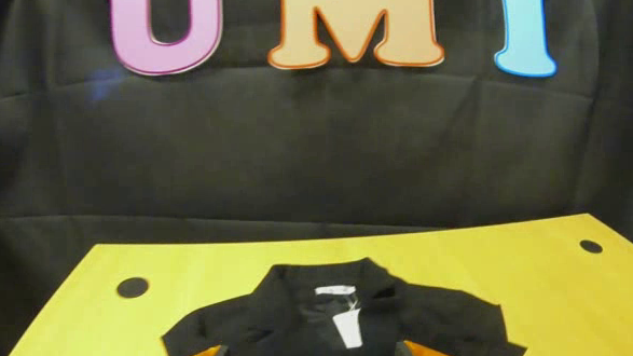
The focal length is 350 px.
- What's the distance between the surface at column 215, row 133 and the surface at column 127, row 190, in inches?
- roughly 10.2 inches
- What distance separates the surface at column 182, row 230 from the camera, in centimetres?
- I'd estimate 72.9 centimetres.
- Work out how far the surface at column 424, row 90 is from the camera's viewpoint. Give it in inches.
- Maybe 24.7 inches.
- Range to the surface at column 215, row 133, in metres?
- The depth is 0.658 metres.
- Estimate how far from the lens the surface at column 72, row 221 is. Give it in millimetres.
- Roughly 677 millimetres from the viewpoint.
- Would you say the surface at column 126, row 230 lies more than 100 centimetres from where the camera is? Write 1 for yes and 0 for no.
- 0
